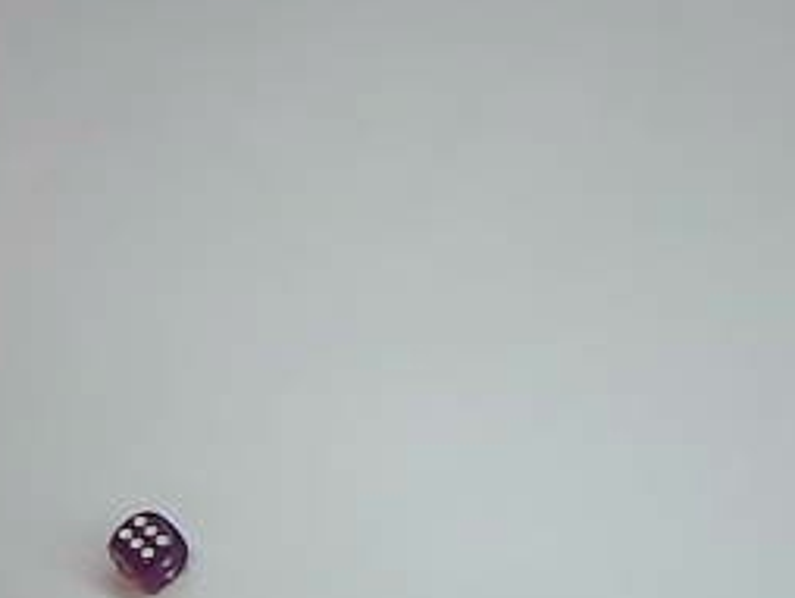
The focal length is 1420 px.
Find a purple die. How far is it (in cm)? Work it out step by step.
Location: (151, 546)
Endpoints: (120, 521), (178, 578)
Size in the image = sqrt((178 - 120)^2 + (578 - 521)^2) = 81 px
Physical size ≈ 1.7 cm
Depth = focal length * physical size / size in the image = 1420 * 1.7 / 81 = 29.8 cm
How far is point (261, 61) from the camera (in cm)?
38.3
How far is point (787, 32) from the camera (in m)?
0.400
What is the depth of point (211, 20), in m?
0.391
